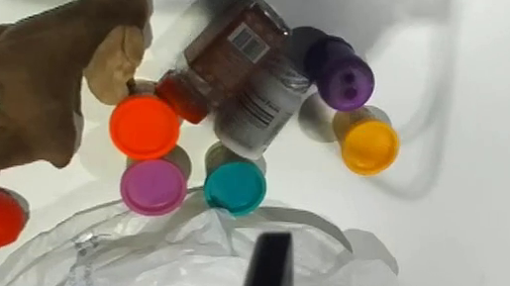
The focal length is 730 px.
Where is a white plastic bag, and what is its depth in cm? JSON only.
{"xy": [118, 269], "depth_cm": 58.7}
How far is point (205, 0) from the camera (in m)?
0.563
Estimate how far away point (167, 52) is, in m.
0.574
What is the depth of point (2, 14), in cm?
52.7
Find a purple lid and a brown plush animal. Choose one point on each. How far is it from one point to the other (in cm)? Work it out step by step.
Purple lid: pixel (153, 182), depth ≈ 55.1 cm
Brown plush animal: pixel (83, 39), depth ≈ 49.6 cm
Gap across the image ≈ 10.5 cm
Depth gap = 55.1 - 49.6 = 5.5 cm
Straight-line distance = sqrt(gap across the image^2 + depth gap^2) = sqrt(10.5^2 + 5.5^2) = 11.9 cm
